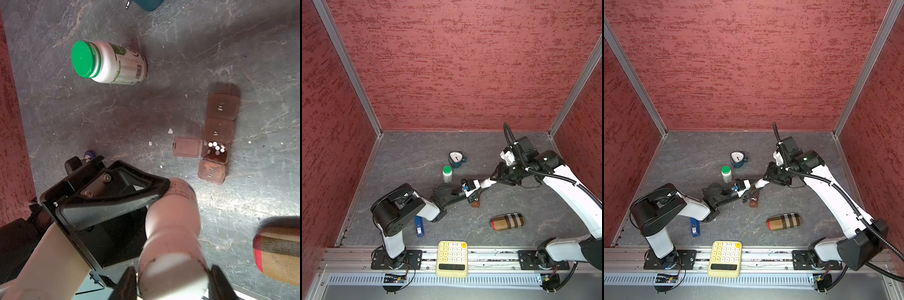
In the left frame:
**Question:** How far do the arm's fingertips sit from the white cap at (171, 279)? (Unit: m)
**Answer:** around 0.007 metres

